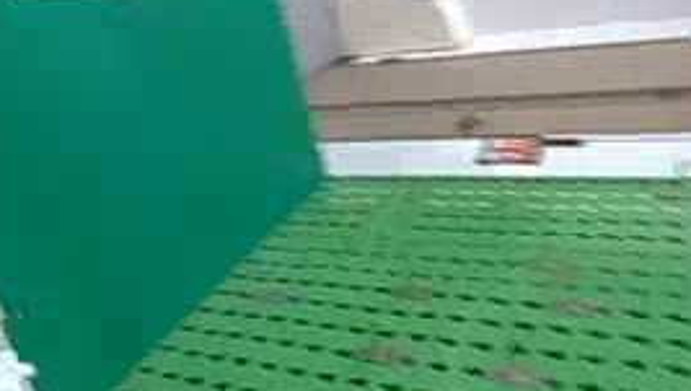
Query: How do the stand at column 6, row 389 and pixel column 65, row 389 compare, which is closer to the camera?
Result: stand at column 6, row 389
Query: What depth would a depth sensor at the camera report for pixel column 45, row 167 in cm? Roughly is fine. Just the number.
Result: 79
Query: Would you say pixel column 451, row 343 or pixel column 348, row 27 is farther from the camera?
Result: pixel column 348, row 27
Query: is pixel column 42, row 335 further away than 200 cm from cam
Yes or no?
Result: no
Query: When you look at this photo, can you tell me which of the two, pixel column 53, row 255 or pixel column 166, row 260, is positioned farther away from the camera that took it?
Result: pixel column 166, row 260
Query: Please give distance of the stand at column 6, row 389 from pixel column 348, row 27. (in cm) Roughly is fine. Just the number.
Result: 278
